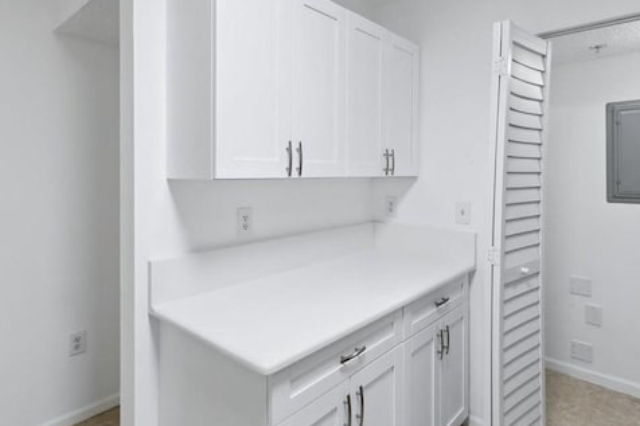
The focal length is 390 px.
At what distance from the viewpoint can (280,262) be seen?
196 centimetres

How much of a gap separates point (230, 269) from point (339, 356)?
652mm

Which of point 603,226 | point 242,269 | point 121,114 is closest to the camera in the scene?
point 121,114

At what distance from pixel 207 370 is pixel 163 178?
724mm

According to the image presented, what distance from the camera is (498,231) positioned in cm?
167

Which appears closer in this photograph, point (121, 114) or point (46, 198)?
point (121, 114)

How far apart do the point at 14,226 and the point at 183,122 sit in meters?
1.25

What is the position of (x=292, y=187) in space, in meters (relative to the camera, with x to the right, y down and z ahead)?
(-0.15, -0.14, 2.05)

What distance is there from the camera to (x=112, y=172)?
2290mm

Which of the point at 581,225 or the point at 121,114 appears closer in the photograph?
the point at 121,114

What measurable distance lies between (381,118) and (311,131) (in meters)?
0.55

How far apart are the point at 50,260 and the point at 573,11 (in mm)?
2923

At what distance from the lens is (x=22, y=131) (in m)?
1.94

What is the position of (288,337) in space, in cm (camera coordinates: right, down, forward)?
(-10, 38, 123)

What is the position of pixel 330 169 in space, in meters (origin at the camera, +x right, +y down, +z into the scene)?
(0.04, -0.20, 1.74)

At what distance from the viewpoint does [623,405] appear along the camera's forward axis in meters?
2.29

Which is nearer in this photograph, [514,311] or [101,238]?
[514,311]

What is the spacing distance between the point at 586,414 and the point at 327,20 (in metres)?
2.48

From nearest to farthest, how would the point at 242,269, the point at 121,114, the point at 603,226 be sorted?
the point at 121,114, the point at 242,269, the point at 603,226

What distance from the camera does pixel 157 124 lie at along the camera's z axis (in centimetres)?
147

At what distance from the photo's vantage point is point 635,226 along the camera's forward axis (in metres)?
2.19

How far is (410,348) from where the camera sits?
1.66 m

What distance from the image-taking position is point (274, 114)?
1.48 meters
